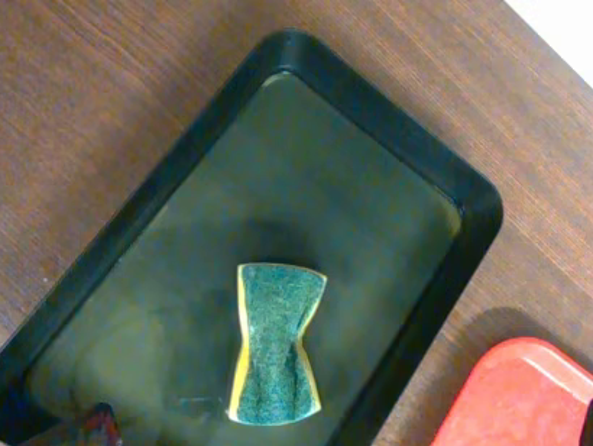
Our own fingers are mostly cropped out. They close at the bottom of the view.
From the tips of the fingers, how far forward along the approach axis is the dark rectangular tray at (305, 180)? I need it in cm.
23.7
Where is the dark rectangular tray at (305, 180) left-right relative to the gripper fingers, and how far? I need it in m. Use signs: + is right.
-0.032
